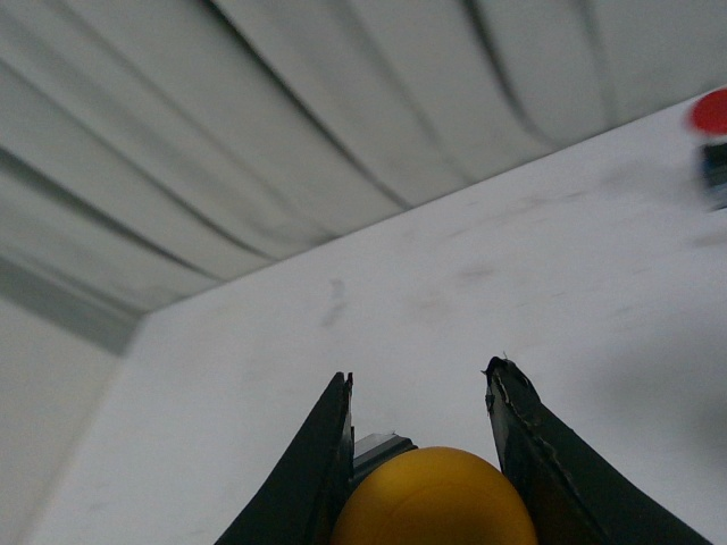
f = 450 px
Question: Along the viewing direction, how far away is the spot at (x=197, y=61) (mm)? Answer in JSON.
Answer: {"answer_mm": 388}

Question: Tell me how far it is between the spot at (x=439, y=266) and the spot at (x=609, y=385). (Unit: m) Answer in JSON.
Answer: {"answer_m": 0.218}

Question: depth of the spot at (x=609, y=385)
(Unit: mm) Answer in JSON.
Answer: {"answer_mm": 304}

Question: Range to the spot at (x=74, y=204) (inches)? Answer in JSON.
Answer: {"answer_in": 23.1}

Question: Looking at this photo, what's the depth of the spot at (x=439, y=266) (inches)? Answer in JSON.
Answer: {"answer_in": 19.1}

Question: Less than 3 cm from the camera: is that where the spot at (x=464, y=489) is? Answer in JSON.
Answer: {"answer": false}

